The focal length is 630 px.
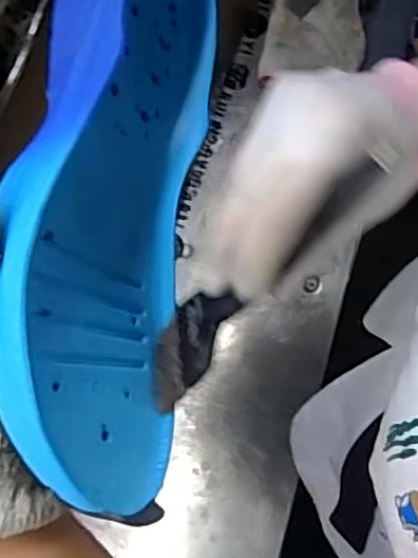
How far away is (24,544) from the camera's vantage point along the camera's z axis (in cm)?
27.1

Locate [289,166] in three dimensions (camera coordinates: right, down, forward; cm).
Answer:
(3.3, -4.6, 24.8)

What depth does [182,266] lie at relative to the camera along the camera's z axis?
67.3cm

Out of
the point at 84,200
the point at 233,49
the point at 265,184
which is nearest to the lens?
the point at 265,184

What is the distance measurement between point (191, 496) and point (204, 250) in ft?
0.80

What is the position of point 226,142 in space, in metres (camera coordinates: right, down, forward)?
(0.020, -0.154, 0.697)

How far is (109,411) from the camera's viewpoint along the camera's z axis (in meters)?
0.28

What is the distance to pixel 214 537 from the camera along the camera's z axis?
0.60m

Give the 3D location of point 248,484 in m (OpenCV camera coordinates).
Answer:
(0.040, 0.194, 0.613)

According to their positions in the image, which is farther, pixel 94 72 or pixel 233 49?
pixel 233 49

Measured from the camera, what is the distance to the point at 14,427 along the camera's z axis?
241 millimetres

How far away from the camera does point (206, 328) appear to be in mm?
291

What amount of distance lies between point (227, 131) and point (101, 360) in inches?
18.43

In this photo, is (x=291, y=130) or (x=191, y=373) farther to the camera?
(x=191, y=373)

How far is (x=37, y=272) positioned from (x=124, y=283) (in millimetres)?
53

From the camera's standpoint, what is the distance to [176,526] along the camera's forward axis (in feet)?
2.01

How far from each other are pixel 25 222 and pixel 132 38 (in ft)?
0.38

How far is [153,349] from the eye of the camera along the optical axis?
0.31 m

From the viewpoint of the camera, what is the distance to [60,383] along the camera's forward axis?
26.0 cm

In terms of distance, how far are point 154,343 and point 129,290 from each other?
28mm

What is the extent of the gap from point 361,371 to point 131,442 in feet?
0.68

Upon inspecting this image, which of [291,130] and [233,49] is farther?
[233,49]

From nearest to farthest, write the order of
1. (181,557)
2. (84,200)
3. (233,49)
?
(84,200) → (181,557) → (233,49)
